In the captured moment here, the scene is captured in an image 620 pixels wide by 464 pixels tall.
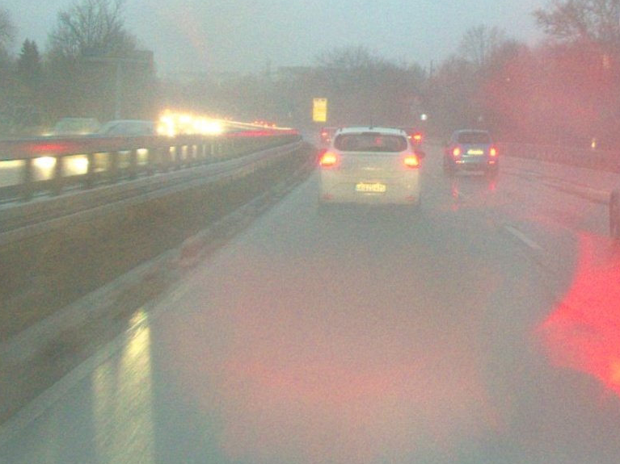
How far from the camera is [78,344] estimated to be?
9303 millimetres

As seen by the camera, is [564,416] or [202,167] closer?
[564,416]

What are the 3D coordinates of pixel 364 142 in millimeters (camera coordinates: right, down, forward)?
(850, -1336, 20421)

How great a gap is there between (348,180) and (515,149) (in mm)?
21656

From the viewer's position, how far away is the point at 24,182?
12.9 meters

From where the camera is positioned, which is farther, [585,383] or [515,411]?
[585,383]

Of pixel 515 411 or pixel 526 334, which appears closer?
pixel 515 411

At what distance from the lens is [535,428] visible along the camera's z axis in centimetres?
686

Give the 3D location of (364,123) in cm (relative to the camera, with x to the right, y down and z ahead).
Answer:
(85, -162, 2047)

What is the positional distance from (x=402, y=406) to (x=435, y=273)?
13.3m

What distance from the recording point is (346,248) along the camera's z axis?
807 inches

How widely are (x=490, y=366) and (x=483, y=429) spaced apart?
1885 mm

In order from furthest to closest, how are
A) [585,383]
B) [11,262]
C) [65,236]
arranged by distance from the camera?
1. [65,236]
2. [11,262]
3. [585,383]

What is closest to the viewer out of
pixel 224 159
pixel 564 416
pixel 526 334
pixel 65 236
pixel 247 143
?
pixel 564 416

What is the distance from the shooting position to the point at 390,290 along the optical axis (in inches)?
805

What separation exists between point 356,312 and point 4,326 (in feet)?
38.0

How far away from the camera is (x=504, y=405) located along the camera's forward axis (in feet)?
24.0

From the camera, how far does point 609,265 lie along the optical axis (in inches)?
560

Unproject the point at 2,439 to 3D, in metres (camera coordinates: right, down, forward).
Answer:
(-1.49, 0.96, 6.65)

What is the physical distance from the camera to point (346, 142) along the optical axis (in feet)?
67.2

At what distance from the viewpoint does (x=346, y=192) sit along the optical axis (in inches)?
807

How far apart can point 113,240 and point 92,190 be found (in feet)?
2.06

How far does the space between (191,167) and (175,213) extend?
267cm
